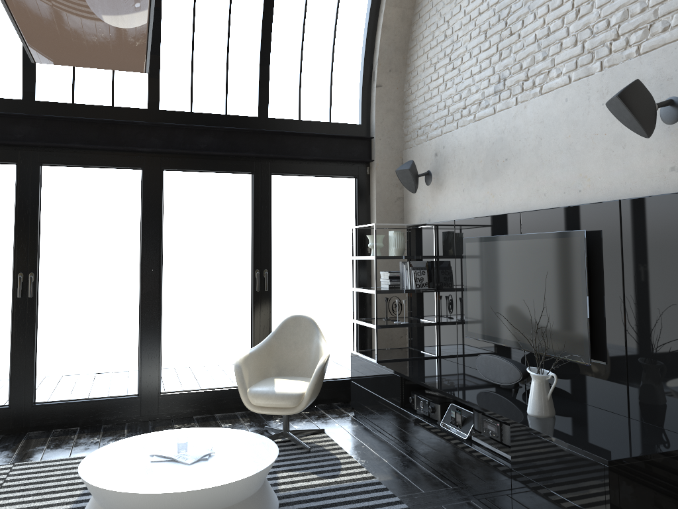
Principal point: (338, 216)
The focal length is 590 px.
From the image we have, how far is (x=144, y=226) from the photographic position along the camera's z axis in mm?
5253

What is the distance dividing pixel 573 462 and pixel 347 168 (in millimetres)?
3776

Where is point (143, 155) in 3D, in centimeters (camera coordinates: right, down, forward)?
(-177, -55, 530)

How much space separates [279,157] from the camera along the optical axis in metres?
5.68

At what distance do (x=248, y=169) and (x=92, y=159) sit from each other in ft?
4.53

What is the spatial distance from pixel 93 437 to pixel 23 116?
2.71m

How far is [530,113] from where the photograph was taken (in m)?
4.09

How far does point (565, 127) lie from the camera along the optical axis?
12.3 ft

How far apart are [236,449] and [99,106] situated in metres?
3.30

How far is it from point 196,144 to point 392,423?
9.77 feet

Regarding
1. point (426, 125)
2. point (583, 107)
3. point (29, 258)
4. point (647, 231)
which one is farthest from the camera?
point (426, 125)

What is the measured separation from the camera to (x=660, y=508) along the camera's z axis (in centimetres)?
255

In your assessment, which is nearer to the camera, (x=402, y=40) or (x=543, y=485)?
(x=543, y=485)

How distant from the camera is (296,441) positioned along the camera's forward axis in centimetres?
442

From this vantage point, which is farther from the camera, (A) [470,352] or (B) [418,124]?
(B) [418,124]

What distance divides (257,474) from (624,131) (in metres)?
2.74

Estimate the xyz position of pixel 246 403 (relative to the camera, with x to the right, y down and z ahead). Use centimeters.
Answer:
(-68, 139, 433)

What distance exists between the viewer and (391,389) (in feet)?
14.9

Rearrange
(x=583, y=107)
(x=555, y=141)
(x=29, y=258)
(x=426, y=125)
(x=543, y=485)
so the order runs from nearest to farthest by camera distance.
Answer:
(x=543, y=485)
(x=583, y=107)
(x=555, y=141)
(x=29, y=258)
(x=426, y=125)

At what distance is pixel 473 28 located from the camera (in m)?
4.81

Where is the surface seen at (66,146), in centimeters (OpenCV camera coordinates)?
(-234, -60, 503)

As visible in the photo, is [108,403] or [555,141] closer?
[555,141]

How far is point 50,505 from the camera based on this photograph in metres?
3.38
